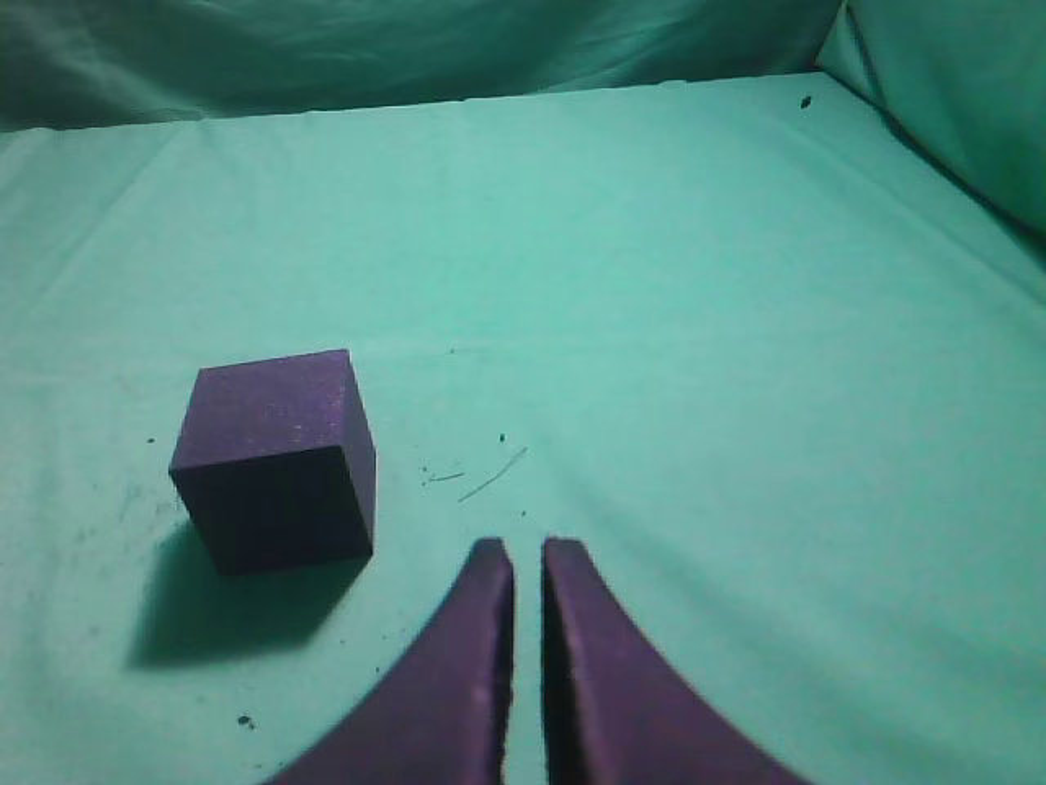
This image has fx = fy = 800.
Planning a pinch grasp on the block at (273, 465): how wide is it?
7.4 cm
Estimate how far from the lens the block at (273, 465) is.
26.2 cm
